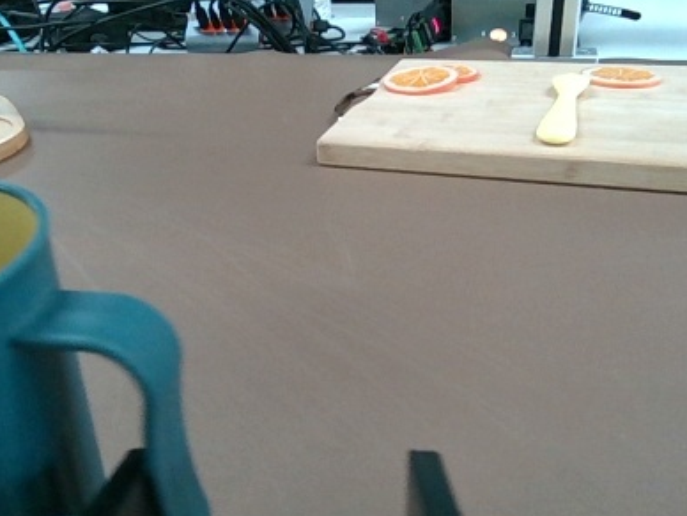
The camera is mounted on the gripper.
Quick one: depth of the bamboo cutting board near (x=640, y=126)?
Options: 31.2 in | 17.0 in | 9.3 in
17.0 in
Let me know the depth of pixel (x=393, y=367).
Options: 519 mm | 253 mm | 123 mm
253 mm
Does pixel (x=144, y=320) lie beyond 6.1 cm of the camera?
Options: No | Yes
Yes
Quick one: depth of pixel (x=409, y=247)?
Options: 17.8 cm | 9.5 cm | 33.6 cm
33.6 cm
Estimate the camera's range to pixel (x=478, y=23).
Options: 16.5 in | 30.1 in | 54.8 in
30.1 in
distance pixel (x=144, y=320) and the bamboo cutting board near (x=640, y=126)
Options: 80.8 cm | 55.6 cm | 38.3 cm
38.3 cm
